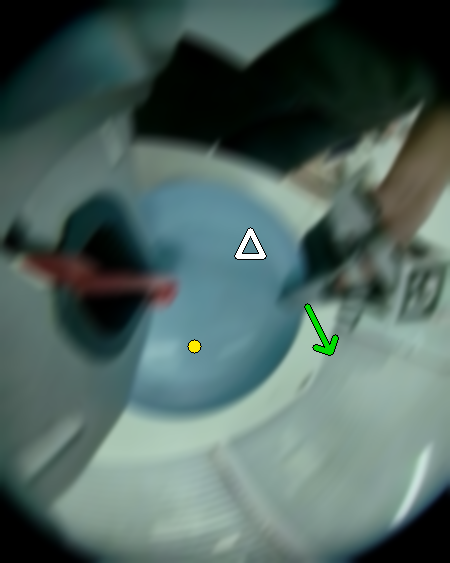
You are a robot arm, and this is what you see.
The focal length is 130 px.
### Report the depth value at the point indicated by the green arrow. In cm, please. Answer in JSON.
{"value_cm": 59.6}

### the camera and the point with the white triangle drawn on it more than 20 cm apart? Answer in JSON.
{"value": false}

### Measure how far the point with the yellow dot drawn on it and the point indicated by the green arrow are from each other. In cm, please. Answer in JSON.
{"value_cm": 85.3}

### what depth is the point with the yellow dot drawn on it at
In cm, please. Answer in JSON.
{"value_cm": 13.9}

